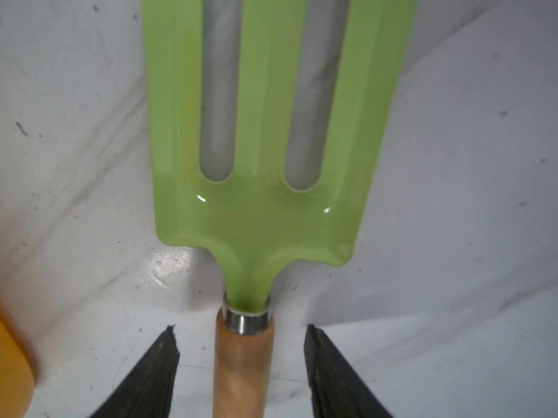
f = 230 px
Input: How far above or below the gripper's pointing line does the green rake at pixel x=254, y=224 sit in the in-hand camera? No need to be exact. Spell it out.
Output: Up fifty millimetres
